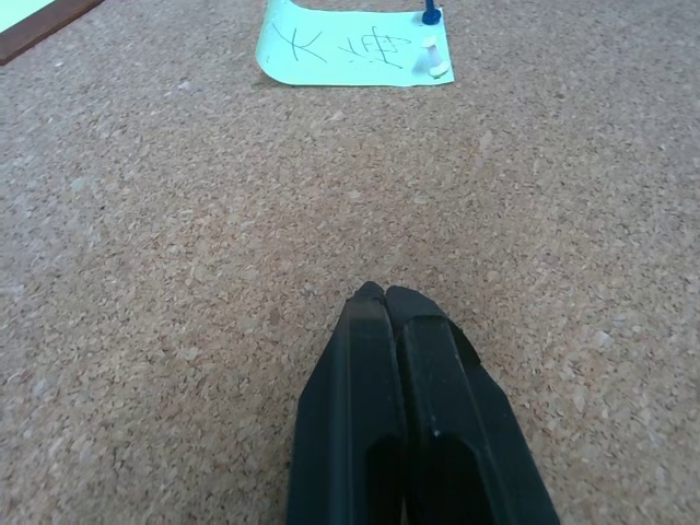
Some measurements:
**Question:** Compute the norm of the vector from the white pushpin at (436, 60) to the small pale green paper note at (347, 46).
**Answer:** 35 mm

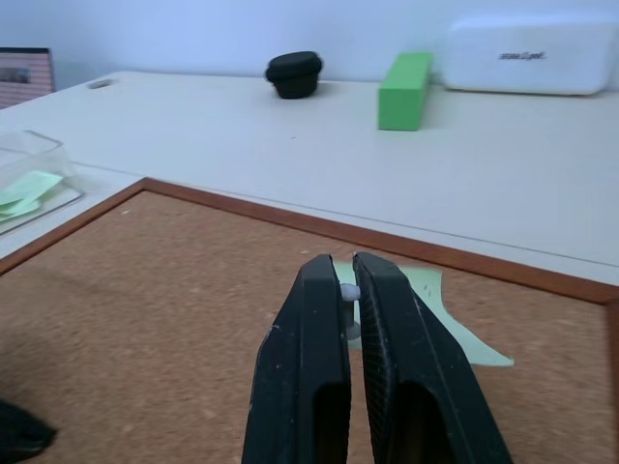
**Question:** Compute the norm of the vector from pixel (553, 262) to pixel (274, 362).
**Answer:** 243 mm

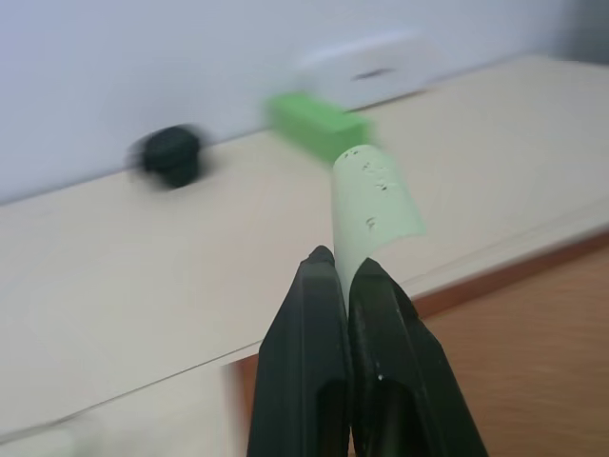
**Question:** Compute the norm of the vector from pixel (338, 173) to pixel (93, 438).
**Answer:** 202 mm

